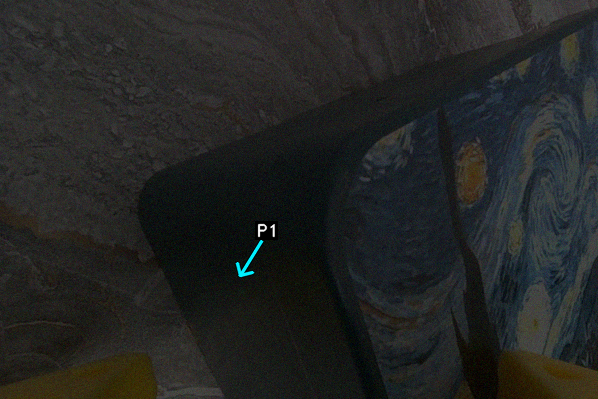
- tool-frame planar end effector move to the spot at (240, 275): 0.6 inches to the left, 1.2 inches up.
